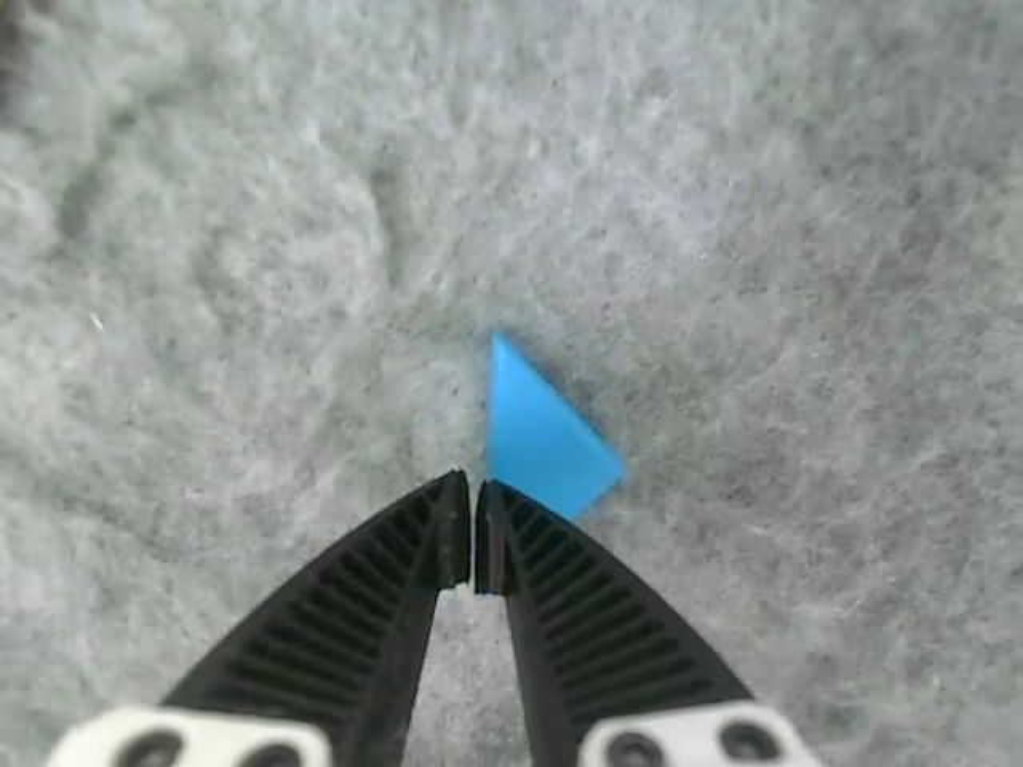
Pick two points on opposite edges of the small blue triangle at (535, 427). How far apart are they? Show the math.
Physical span ≈ 1.8 cm
Edge pixels: (490, 471), (563, 401)
Span in the image = √((563 - 490)² + (471 - 401)²) = 101 px
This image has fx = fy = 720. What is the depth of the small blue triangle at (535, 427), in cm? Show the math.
Depth = focal length × physical span / span in the image = 720 × 1.8 / 101 = 12.8 cm
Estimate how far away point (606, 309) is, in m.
0.128
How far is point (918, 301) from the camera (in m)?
0.134
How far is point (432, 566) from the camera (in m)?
0.109
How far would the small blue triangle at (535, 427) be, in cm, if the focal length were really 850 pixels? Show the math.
Depth = focal length × physical span / span in the image = 850 × 1.8 / 101 = 15.1 cm
